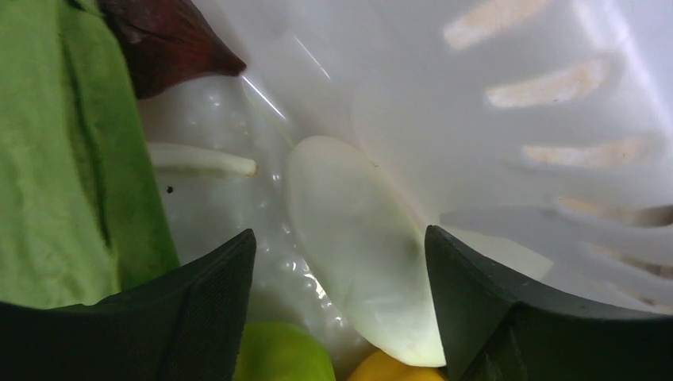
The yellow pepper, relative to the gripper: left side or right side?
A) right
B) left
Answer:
A)
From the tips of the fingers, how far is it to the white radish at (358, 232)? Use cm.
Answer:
0.8 centimeters
